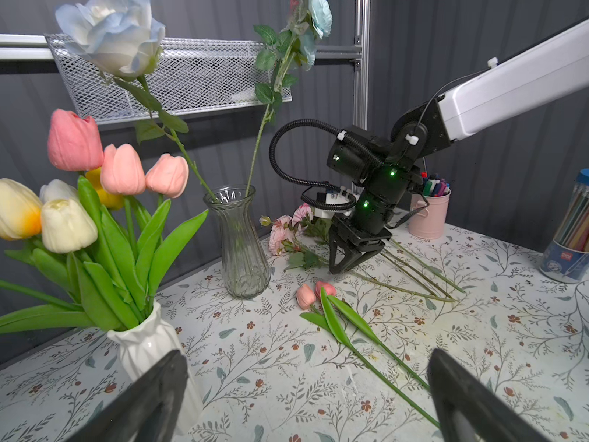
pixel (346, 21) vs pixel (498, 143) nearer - Pixel (498, 143).
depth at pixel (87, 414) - 37.2cm.
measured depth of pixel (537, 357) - 36.3cm.
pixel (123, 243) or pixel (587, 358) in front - Pixel (123, 243).
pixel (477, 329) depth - 41.5cm.
